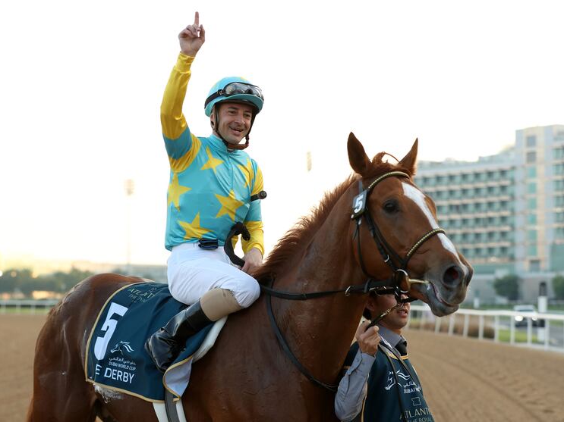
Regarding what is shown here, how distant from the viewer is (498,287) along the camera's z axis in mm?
76923

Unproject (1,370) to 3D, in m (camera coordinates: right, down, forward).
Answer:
(-4.72, 2.68, 11.58)

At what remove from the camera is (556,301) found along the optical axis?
215 ft

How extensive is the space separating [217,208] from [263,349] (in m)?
0.74

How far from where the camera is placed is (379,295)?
9.88 feet

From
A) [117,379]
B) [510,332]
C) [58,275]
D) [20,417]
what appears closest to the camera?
[117,379]

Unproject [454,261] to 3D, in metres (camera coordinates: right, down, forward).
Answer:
(0.61, 0.18, 2.44)

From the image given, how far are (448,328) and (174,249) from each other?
21.4 m

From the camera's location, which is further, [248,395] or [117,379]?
[117,379]

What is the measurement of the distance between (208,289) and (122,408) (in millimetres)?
838

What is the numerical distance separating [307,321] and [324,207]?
0.53 metres

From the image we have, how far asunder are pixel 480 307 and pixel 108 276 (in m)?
49.6

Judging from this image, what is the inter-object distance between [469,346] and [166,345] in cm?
1501

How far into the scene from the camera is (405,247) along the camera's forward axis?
2607 millimetres

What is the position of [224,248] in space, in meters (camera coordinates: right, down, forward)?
(-0.28, 0.18, 3.34)

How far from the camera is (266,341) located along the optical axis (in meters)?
2.94

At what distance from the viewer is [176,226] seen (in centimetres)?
329

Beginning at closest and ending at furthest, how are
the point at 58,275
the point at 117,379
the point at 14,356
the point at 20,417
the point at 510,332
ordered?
the point at 117,379
the point at 20,417
the point at 14,356
the point at 510,332
the point at 58,275

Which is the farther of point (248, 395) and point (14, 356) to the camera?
point (14, 356)

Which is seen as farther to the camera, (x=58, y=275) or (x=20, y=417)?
(x=58, y=275)

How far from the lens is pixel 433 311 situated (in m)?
2.54

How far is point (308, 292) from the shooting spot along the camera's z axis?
2.95 metres

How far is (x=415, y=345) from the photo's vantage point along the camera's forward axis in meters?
17.2
